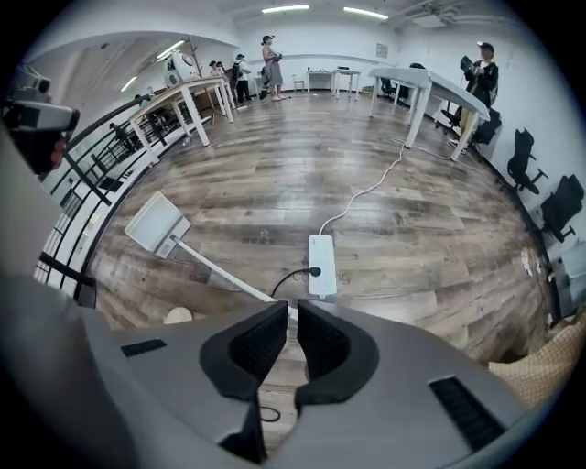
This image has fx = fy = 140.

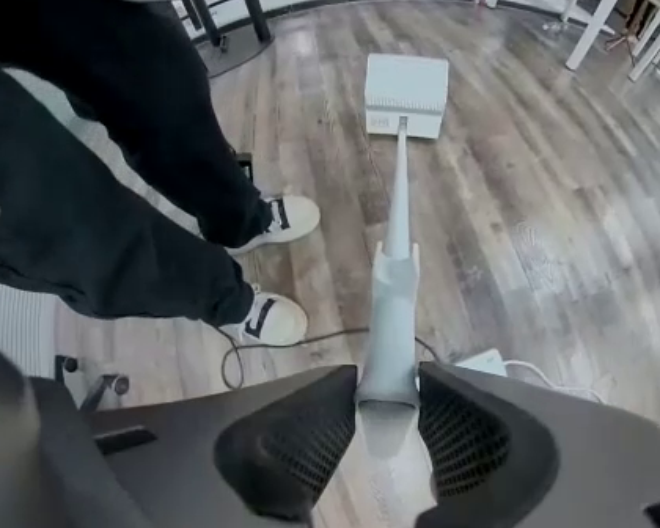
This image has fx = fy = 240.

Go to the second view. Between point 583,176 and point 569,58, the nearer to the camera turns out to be point 583,176.
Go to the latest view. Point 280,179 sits 72 cm from the camera.
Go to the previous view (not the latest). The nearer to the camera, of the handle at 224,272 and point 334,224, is the handle at 224,272.
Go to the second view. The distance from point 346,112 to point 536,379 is 102 cm.
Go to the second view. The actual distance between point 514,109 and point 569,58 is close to 84 cm.
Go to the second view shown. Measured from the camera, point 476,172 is 60 cm away.
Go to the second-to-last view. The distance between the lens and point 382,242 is 53 cm.
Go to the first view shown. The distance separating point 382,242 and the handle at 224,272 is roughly 65 cm.
